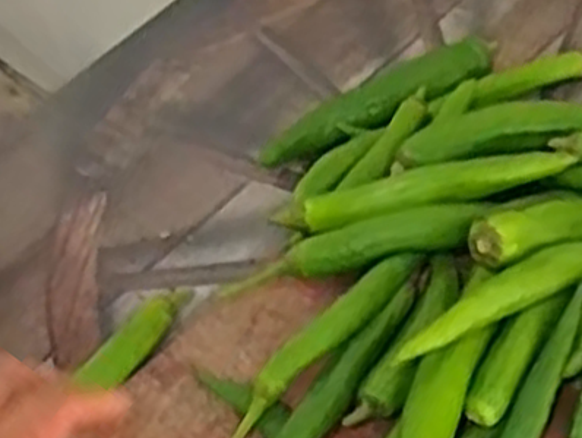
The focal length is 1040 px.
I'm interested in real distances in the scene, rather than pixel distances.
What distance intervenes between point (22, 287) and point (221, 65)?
19.5cm

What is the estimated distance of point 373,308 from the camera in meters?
0.49

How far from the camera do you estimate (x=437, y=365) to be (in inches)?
18.03

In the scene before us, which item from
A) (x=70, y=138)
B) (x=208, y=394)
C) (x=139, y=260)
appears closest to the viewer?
(x=208, y=394)

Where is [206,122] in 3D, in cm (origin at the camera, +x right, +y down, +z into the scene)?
(-5.0, -5.8, 63.5)

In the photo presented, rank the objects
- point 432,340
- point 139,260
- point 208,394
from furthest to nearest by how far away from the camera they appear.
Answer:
point 139,260
point 208,394
point 432,340

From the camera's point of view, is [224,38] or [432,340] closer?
[432,340]

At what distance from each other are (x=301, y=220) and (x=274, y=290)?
0.04 meters

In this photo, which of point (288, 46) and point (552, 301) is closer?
point (552, 301)

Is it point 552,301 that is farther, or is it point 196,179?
point 196,179

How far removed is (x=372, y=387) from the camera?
0.47 metres

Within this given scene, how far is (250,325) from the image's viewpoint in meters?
0.53

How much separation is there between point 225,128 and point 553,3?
0.739 ft

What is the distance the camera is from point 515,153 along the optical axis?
1.756ft

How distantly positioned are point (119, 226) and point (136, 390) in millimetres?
114

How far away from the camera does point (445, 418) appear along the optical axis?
442 millimetres

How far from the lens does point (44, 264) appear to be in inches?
22.85

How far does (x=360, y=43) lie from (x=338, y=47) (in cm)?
1.4

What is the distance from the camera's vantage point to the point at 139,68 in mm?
670

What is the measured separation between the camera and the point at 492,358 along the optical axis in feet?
1.51

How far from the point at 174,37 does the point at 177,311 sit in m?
0.22

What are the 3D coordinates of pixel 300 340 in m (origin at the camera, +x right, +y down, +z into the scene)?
(0.004, 0.056, 0.478)

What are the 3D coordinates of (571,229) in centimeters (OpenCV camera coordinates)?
(13.3, 0.5, 48.8)
